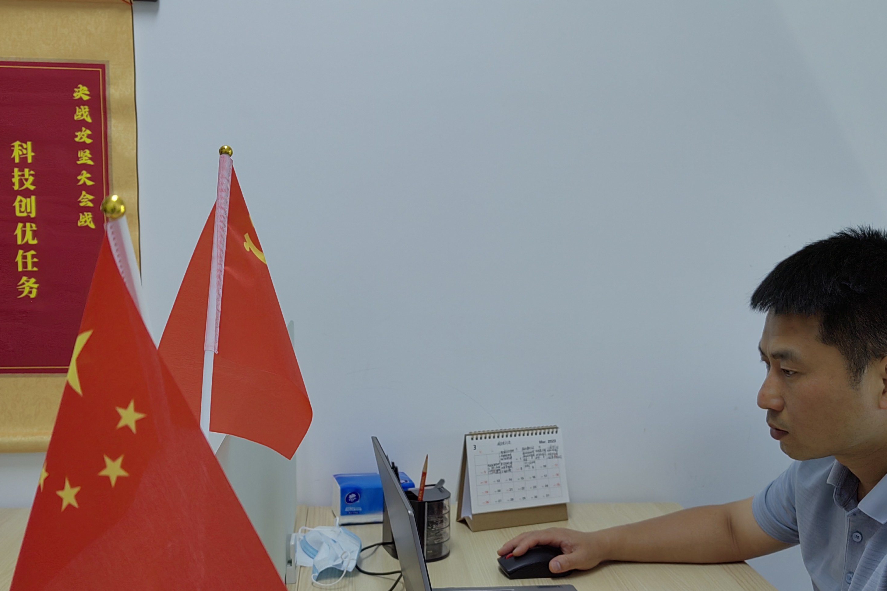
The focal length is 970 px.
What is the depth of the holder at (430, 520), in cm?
160.8
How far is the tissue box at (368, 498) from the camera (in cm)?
178.8
